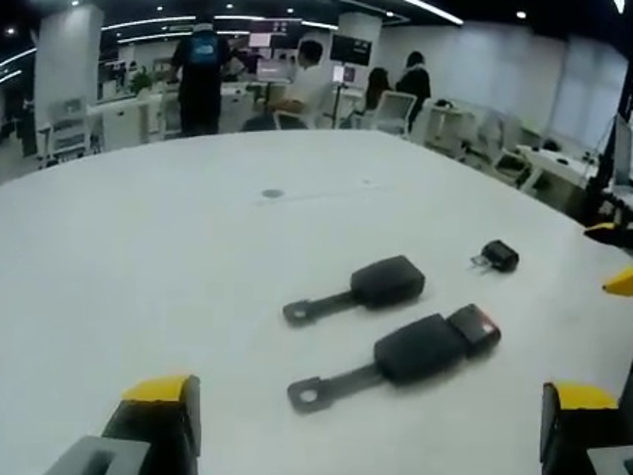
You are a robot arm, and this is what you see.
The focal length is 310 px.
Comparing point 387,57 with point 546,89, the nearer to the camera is point 546,89.
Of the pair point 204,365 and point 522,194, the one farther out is point 522,194.
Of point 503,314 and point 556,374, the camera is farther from point 503,314.
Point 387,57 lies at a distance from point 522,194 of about 245.1 inches.
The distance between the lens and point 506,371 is 9.2 inches.
